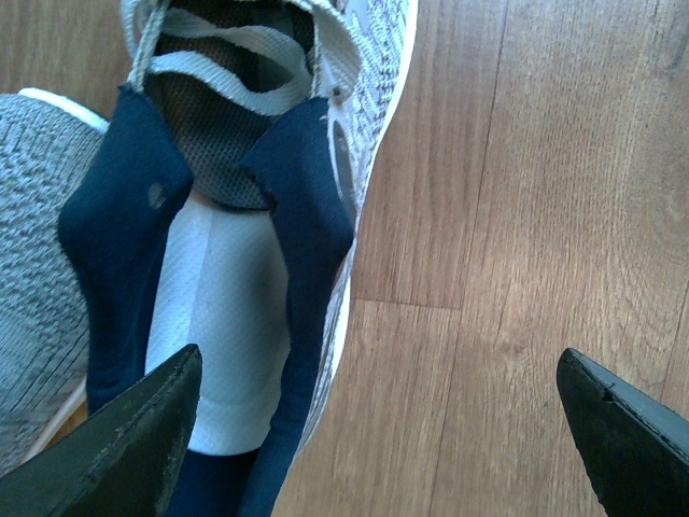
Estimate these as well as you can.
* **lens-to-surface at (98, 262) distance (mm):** 84
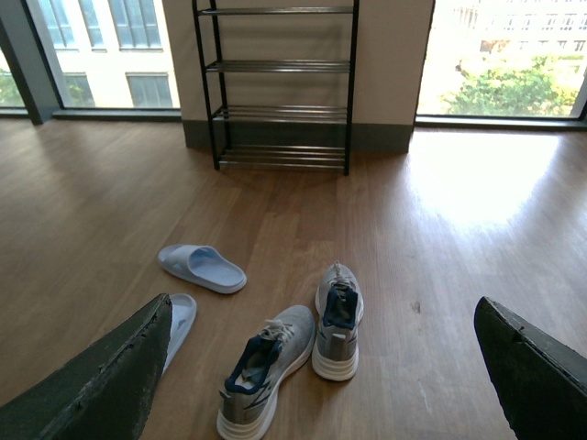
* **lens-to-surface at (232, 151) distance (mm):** 1513
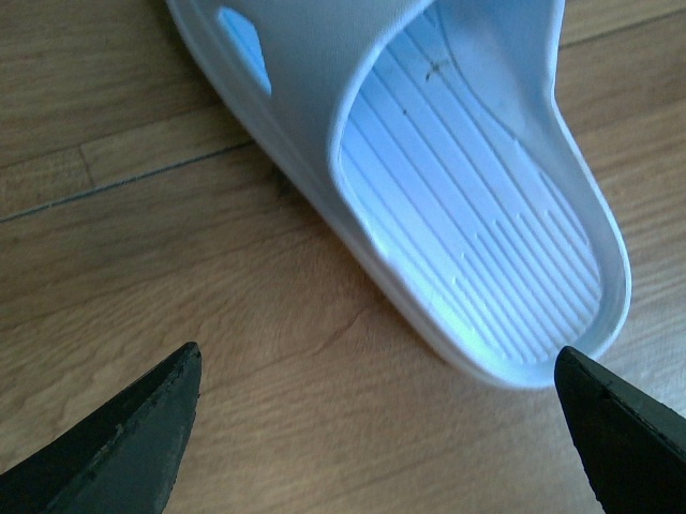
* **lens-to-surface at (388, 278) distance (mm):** 152
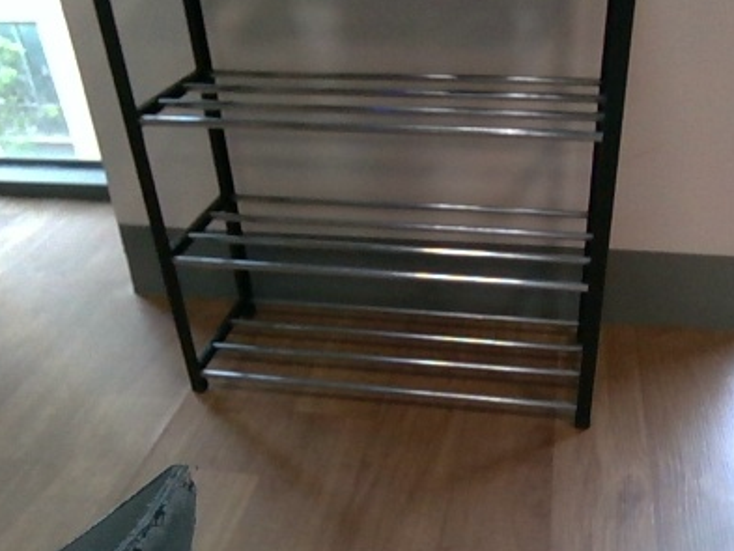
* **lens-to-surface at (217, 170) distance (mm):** 1075
